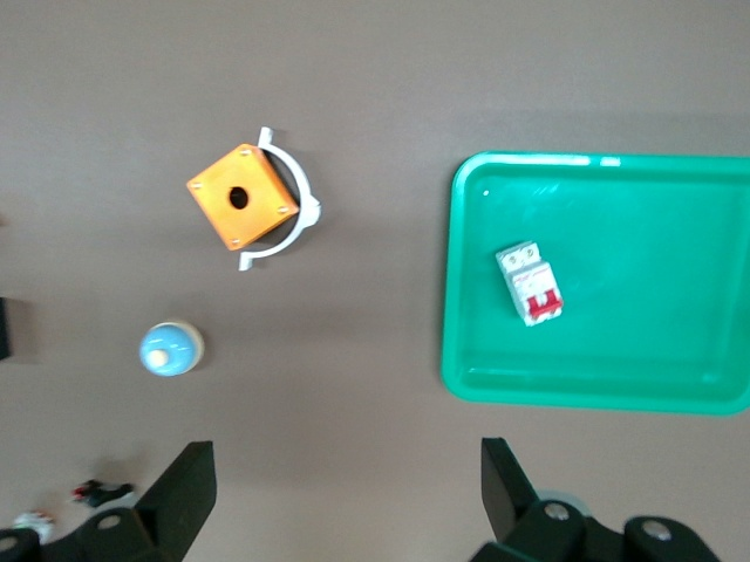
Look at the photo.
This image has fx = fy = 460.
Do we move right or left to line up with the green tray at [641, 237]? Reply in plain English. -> Easy: right.
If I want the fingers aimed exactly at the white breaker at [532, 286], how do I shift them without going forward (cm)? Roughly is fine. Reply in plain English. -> I'd say 16cm right and 3cm up.
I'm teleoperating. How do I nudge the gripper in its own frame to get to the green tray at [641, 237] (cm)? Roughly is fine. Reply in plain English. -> You'd move 29cm right, 7cm up and 31cm forward.
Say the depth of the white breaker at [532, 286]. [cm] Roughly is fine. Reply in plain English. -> About 42cm from the camera.
